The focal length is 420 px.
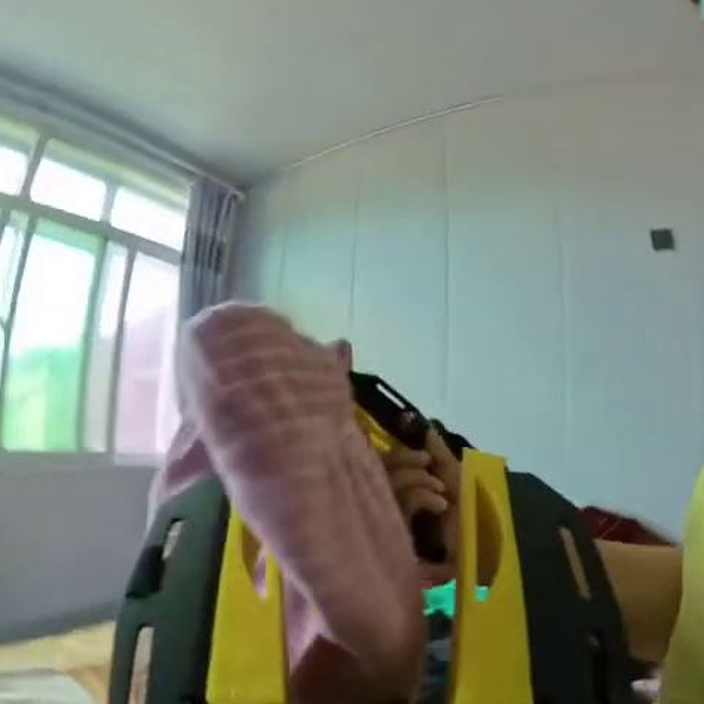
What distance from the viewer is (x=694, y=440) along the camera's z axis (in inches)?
61.74

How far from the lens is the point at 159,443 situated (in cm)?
310.5

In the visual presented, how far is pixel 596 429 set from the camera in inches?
73.17

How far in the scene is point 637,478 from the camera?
5.508 feet

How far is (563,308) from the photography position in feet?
6.91

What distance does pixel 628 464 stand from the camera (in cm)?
172.5

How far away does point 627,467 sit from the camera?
1.73 metres
